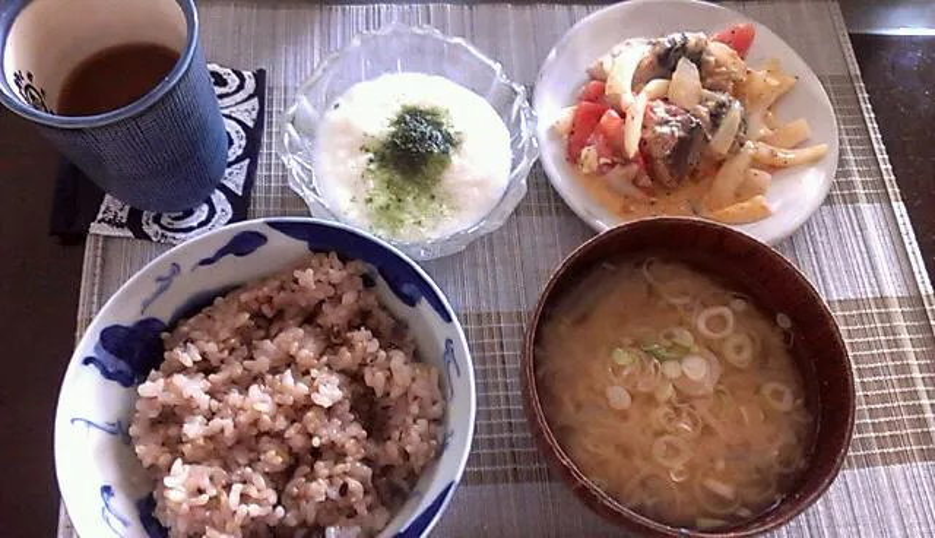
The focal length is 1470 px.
A gripper closing on the green powder topping at (409, 168) needs an opening of about 0.033 m.
A grasp on the soup broth at (674, 395) requires a jaw opening of about 0.106 m.
Of the soup broth at (674, 395) and the glass bowl at (427, 62), the one sitting further away is the glass bowl.
Edge to edge, the glass bowl at (427, 62) spans 0.098 m.
Measured end to end, the green powder topping at (409, 168) is approximately 0.051 m.
The rim of glass bowl at (434, 244) is approximately 0.099 m in width.
